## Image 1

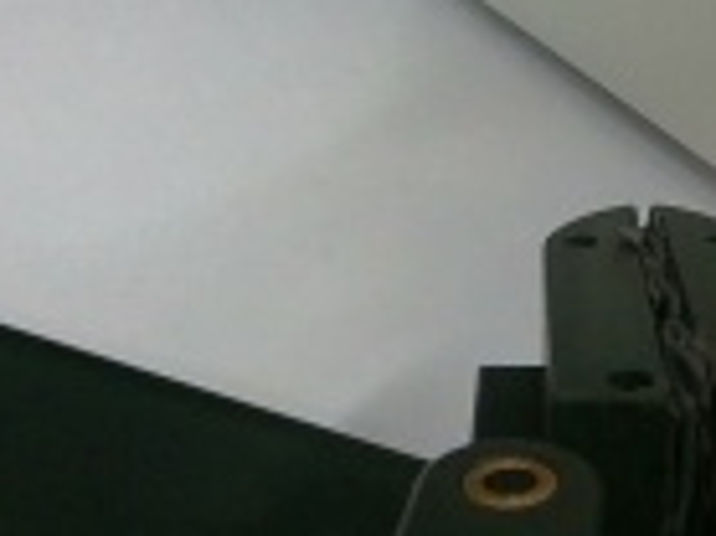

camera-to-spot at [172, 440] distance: 129 mm.
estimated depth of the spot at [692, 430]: 77 mm.
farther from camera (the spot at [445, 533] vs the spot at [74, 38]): The spot at [74, 38].
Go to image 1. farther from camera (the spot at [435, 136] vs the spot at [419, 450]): The spot at [435, 136].
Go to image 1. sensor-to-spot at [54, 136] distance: 171 mm.
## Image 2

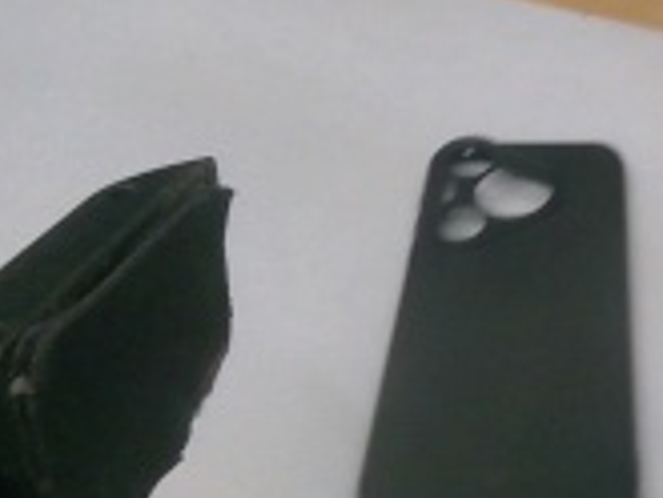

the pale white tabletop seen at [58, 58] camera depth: 483 mm.
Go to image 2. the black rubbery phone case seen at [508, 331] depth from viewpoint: 278 mm.
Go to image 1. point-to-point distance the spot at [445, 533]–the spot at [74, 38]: 138 mm.
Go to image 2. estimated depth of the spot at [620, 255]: 289 mm.
